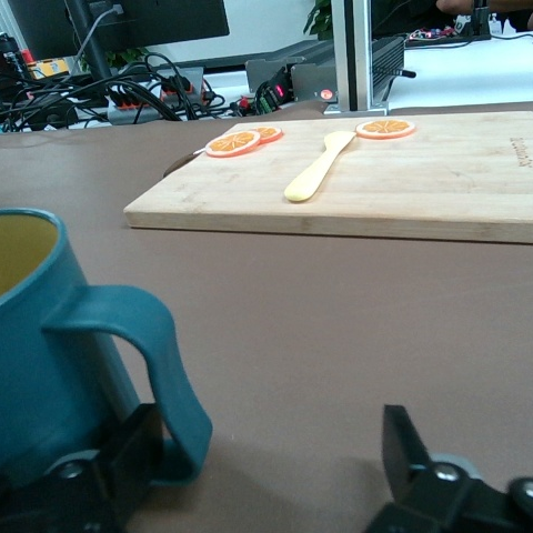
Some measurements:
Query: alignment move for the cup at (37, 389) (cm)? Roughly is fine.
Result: 6 to the left; 4 up
